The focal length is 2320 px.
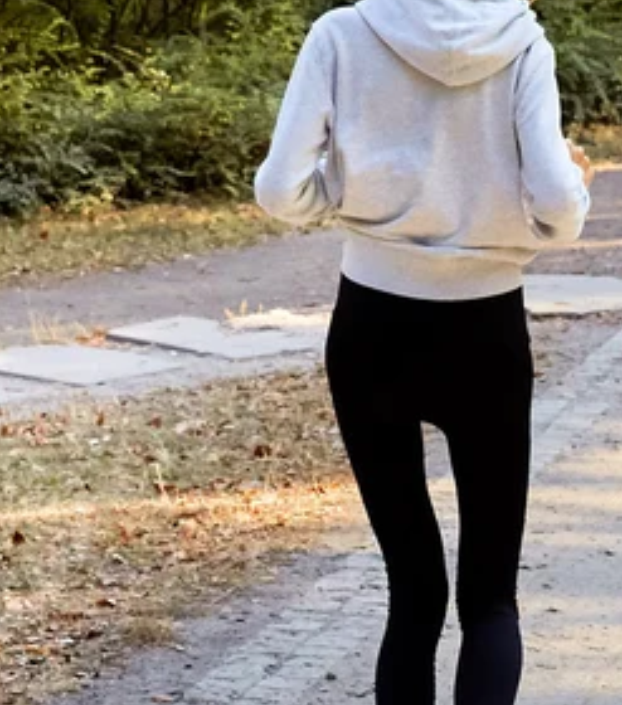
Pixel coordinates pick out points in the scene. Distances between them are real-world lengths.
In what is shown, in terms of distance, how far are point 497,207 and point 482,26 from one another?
0.31 m

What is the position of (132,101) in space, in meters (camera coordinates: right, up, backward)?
(-1.34, 1.88, -17.41)

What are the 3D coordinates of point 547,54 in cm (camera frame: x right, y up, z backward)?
(41, 52, -405)

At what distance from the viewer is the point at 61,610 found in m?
6.53

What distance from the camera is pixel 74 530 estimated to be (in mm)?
7459

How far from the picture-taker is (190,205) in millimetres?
16853

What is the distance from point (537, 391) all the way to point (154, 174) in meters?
8.00

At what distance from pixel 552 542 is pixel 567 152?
132 inches

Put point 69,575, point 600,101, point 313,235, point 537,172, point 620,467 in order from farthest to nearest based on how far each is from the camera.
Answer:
point 600,101 → point 313,235 → point 620,467 → point 69,575 → point 537,172

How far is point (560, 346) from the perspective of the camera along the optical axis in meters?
10.8

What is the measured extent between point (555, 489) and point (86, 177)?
9.23 m

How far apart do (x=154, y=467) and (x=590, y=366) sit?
2.55m

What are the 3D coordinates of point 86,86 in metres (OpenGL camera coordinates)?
(-1.70, 2.01, -17.54)

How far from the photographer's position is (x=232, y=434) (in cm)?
899

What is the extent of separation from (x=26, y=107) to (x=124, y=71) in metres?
1.33

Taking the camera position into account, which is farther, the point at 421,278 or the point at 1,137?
the point at 1,137

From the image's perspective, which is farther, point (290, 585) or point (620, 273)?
point (620, 273)

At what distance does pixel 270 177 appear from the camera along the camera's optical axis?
4026mm

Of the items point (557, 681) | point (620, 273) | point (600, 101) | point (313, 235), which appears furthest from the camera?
point (600, 101)

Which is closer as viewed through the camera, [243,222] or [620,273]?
[620,273]

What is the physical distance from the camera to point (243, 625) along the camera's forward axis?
631 centimetres

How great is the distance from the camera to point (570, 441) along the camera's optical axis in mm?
8649

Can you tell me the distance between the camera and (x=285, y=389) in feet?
32.5
